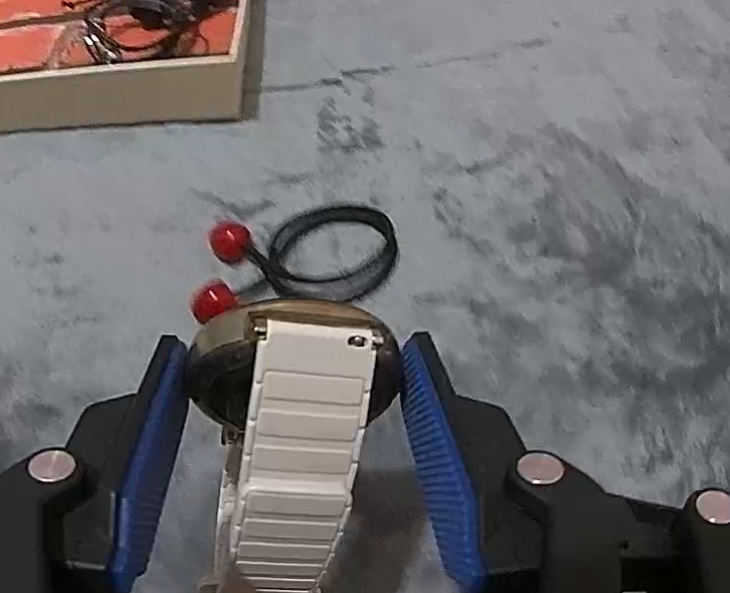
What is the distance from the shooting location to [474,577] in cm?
7.0

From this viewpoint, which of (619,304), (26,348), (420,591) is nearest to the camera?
(420,591)

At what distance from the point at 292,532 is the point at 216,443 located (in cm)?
9.9

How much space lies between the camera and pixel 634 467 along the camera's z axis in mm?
191

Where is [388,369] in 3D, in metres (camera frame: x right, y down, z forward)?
(0.005, 0.014, 0.115)

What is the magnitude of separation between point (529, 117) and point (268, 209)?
14.1cm

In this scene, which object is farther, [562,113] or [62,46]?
[62,46]

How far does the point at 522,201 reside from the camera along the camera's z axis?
25.6cm

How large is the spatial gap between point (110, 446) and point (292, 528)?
0.033 m

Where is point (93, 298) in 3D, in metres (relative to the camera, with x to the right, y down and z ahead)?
(-0.102, 0.003, 0.217)

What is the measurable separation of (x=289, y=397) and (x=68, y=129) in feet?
0.813

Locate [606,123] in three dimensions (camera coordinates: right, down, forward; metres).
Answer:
(0.126, -0.084, 0.290)

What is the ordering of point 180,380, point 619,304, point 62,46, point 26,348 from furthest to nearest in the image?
point 62,46 > point 619,304 > point 26,348 > point 180,380

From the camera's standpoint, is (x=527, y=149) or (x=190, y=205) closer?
(x=190, y=205)

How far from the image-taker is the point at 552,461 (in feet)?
0.274

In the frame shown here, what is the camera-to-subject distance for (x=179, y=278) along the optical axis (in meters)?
0.228

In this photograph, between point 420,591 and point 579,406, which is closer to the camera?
point 420,591

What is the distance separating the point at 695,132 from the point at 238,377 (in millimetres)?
280

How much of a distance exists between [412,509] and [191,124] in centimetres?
20.9

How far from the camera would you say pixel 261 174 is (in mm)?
267

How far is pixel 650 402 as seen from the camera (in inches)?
8.10

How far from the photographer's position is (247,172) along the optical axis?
0.268 meters

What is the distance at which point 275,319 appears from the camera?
4.11 inches
